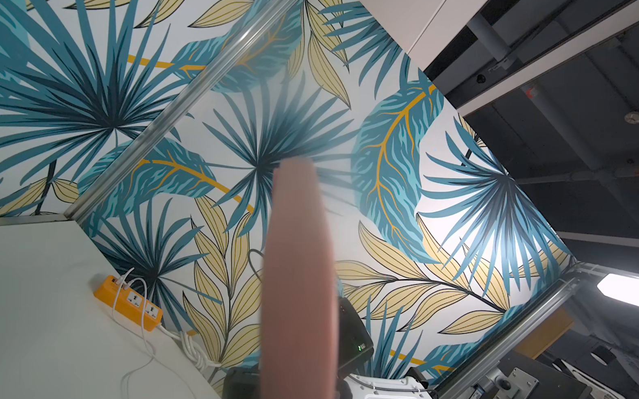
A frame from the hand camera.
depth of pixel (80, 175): 62.9 centimetres.
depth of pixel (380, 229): 75.9 centimetres.
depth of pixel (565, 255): 79.3 centimetres.
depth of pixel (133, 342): 56.4 centimetres.
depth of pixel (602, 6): 198.4 centimetres.
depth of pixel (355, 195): 75.5 centimetres.
